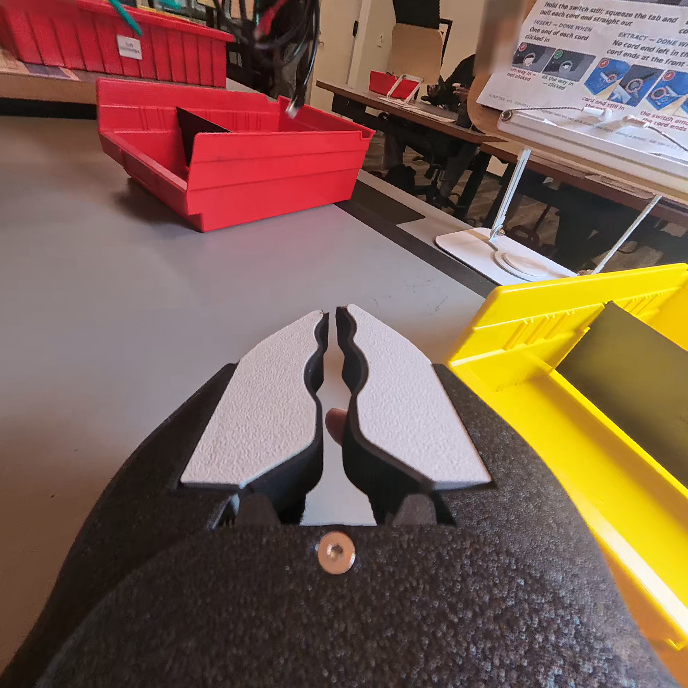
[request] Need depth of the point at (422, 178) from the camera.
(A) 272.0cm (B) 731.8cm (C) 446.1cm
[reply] A
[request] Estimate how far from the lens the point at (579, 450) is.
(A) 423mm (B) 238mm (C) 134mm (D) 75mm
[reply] B
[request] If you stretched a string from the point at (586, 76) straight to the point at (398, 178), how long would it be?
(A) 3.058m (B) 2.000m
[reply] B
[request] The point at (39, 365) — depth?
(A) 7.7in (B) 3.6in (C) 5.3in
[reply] A
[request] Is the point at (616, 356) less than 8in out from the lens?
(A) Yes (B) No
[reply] B
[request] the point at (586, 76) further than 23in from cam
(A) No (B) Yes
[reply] A
